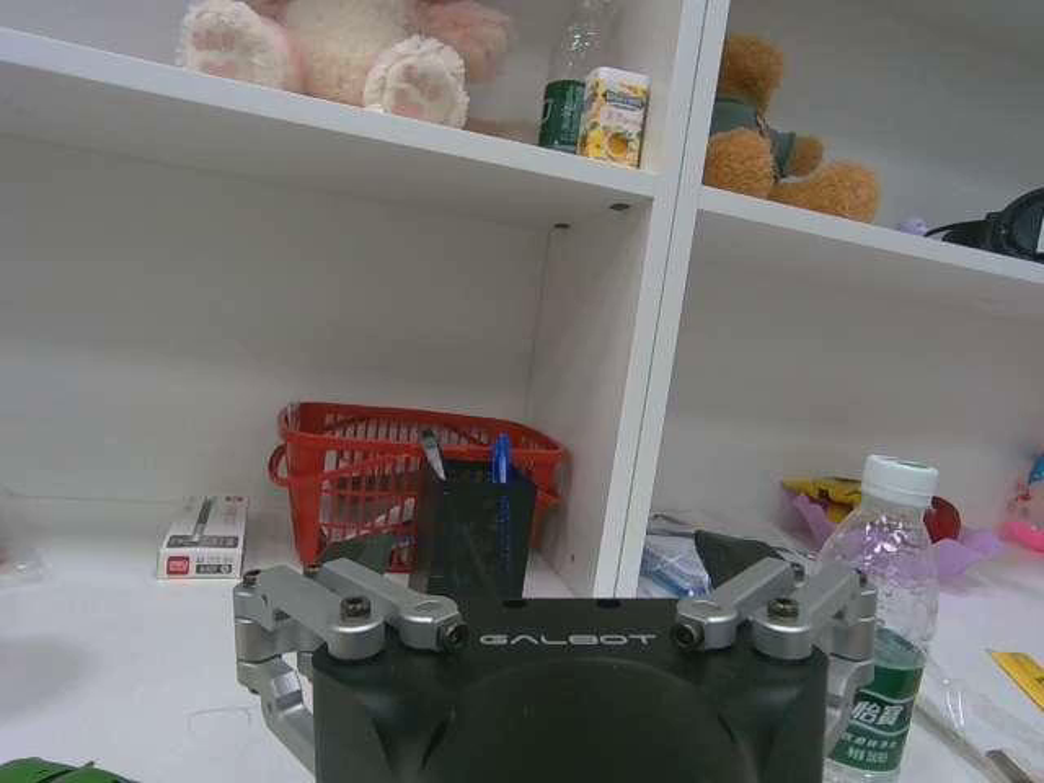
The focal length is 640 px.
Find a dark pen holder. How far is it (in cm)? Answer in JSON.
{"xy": [473, 521], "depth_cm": 44.6}
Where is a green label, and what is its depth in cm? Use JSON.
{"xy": [563, 97], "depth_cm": 54.1}
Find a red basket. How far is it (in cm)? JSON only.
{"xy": [353, 457], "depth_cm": 50.1}
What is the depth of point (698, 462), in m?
0.801
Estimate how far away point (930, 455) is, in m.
0.903
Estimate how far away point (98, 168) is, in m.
0.579
